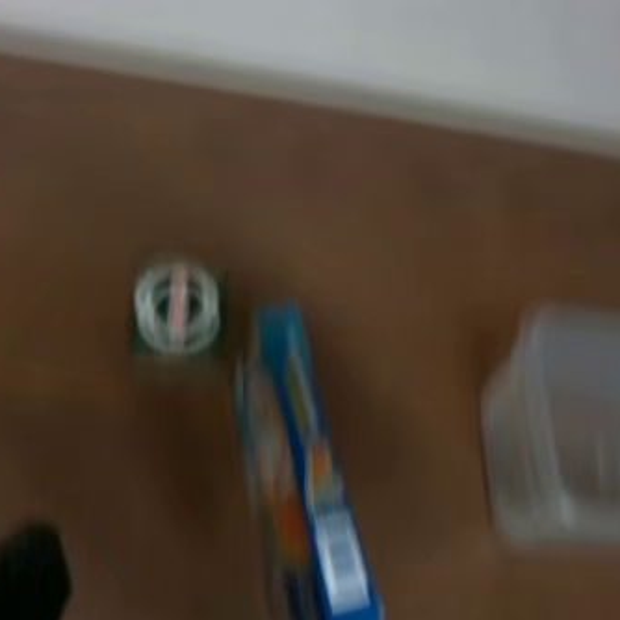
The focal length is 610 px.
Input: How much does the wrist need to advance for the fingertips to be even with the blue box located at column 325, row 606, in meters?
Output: 0.114
